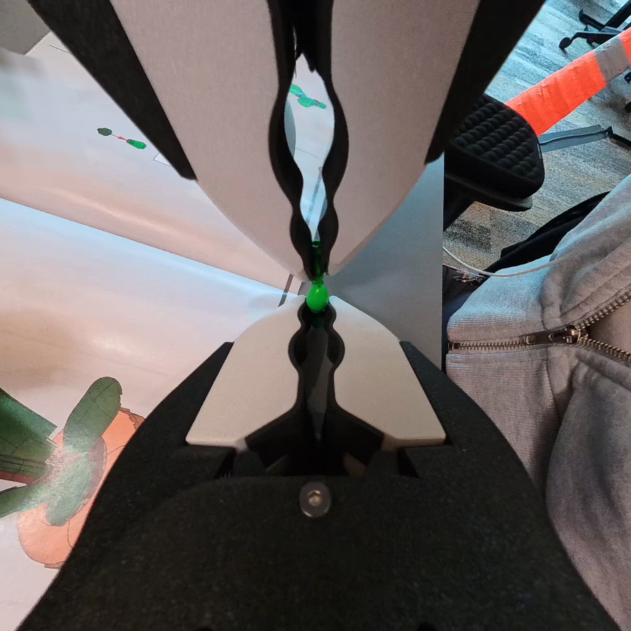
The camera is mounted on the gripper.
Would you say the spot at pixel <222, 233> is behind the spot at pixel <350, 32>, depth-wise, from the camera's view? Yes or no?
yes
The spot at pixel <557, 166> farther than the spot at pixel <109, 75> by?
140.8 centimetres
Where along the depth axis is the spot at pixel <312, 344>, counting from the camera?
14.2 centimetres
